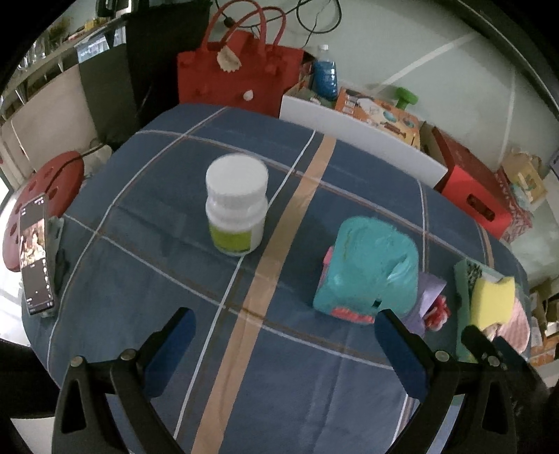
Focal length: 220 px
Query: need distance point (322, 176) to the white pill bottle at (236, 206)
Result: 0.200 m
